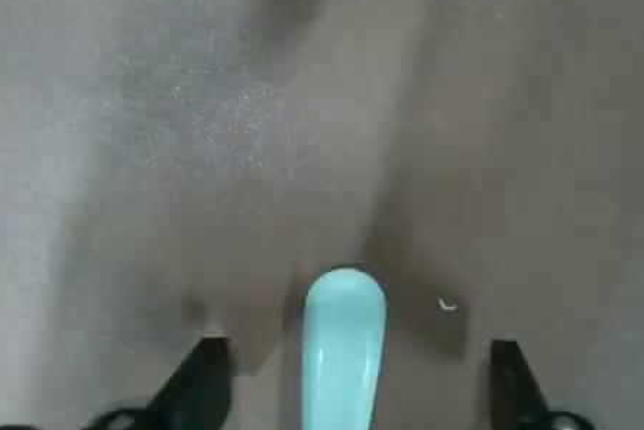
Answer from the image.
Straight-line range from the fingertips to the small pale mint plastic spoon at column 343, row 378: 0.8 cm.
